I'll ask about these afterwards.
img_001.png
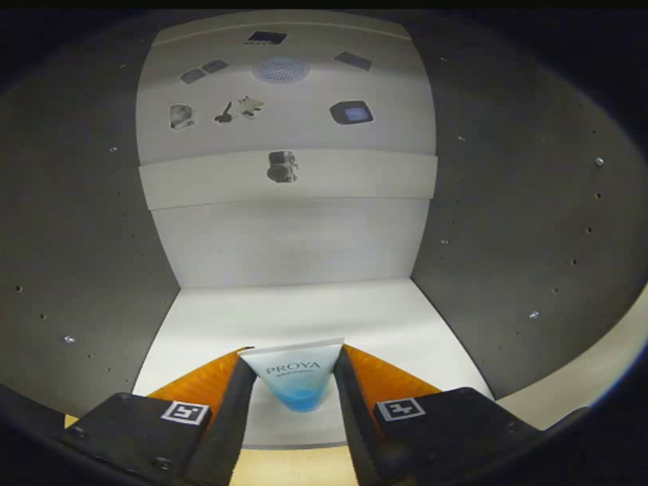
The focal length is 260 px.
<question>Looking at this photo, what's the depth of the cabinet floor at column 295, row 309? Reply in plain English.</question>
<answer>The z-distance from the camera to the cabinet floor at column 295, row 309 is 332 mm.</answer>
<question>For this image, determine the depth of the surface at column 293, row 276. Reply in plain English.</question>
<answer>The estimated depth of the surface at column 293, row 276 from the camera is 373 mm.</answer>
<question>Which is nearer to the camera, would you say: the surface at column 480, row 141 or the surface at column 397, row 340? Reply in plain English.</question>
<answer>Between the surface at column 480, row 141 and the surface at column 397, row 340, the one that comes first in depth is the surface at column 480, row 141.</answer>
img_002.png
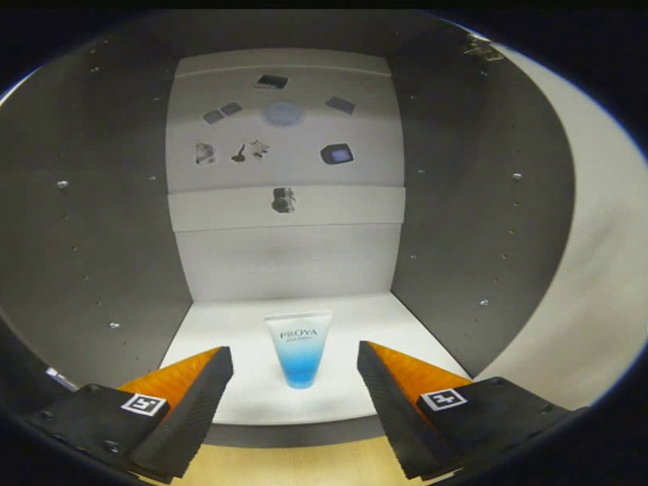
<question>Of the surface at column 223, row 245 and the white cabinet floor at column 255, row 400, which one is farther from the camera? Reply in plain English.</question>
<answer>Comparing the white cabinet floor at column 255, row 400 with the surface at column 223, row 245, the object at greater depth is the surface at column 223, row 245.</answer>
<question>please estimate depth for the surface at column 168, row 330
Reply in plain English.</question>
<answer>In this image, the depth of the surface at column 168, row 330 is roughly 307 mm.</answer>
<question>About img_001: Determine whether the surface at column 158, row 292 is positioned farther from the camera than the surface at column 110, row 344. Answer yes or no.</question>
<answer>Yes</answer>
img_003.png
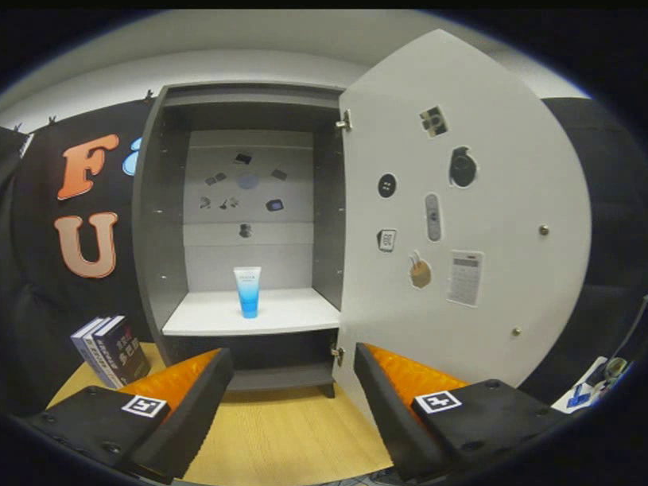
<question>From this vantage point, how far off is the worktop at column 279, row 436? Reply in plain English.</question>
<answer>The camera sees the worktop at column 279, row 436 at a depth of 422 mm.</answer>
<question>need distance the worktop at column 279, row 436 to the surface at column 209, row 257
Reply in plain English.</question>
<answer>distance from the worktop at column 279, row 436 to the surface at column 209, row 257 is roughly 571 mm</answer>
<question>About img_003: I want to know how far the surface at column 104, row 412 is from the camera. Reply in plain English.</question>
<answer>Looking through the camera, the surface at column 104, row 412 is about 44 mm away.</answer>
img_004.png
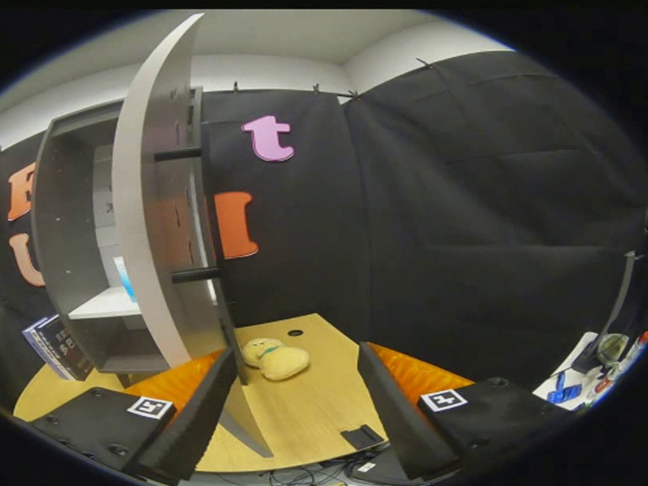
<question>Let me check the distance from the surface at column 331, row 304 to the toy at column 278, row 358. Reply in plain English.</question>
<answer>The direct distance between the surface at column 331, row 304 and the toy at column 278, row 358 works out to 567 mm.</answer>
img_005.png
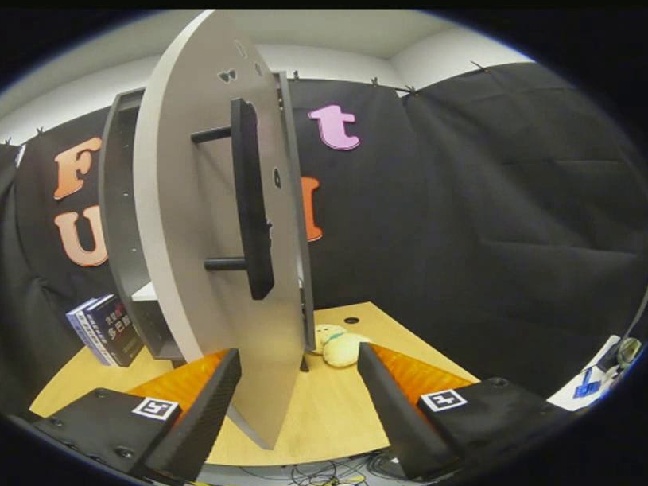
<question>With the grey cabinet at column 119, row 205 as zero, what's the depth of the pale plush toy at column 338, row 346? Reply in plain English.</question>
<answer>The pale plush toy at column 338, row 346 is more remote from the camera than the grey cabinet at column 119, row 205 by 262 mm.</answer>
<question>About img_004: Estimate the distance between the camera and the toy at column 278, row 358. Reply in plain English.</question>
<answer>In camera coordinates, the toy at column 278, row 358 has a depth of 660 mm.</answer>
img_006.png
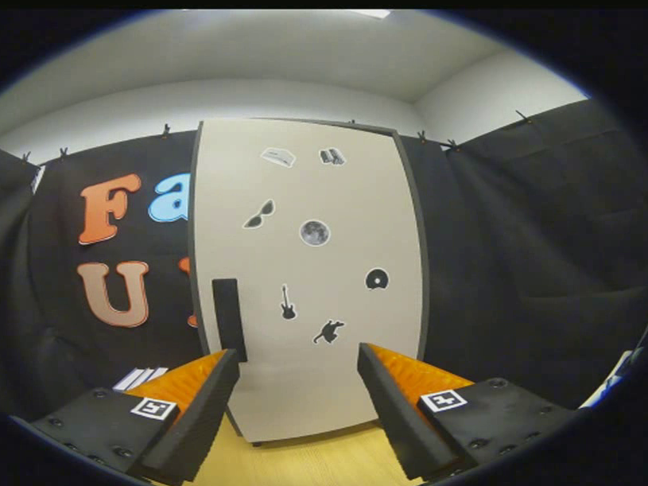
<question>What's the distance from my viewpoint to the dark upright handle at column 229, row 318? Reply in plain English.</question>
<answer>From where the picture was taken, the dark upright handle at column 229, row 318 is about 308 mm away.</answer>
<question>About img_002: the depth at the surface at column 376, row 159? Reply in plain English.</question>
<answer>From where the picture was taken, the surface at column 376, row 159 is about 391 mm away.</answer>
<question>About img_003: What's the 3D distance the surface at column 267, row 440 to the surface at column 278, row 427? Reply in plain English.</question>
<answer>Straight-line distance, the surface at column 267, row 440 to the surface at column 278, row 427: 53 mm.</answer>
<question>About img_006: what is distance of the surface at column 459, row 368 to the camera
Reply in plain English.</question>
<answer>The surface at column 459, row 368 is at a depth of 1042 mm.</answer>
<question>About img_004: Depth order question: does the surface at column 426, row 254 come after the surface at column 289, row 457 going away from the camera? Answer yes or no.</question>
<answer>Yes</answer>
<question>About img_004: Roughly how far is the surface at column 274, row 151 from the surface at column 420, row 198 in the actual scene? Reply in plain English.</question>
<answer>The actual distance between the surface at column 274, row 151 and the surface at column 420, row 198 is close to 657 mm.</answer>
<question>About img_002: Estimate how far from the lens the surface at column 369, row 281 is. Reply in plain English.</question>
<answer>The camera is separated from the surface at column 369, row 281 by 459 mm.</answer>
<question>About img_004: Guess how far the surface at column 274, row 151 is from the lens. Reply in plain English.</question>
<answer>The camera sees the surface at column 274, row 151 at a depth of 1055 mm.</answer>
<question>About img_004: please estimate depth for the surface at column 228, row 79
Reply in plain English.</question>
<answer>Relative to the camera, the surface at column 228, row 79 sits at a depth of 1067 mm.</answer>
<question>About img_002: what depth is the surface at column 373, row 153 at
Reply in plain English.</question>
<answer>The camera's distance to the surface at column 373, row 153 comes out to 388 mm.</answer>
